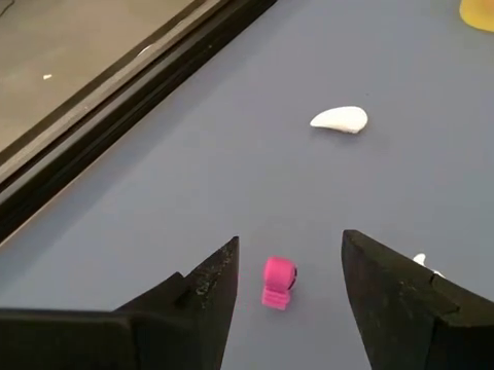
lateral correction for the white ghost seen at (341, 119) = right
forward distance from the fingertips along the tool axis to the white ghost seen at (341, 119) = 9 centimeters
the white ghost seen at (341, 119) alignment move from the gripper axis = right by 4 centimeters, then up by 3 centimeters
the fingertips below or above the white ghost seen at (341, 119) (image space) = below
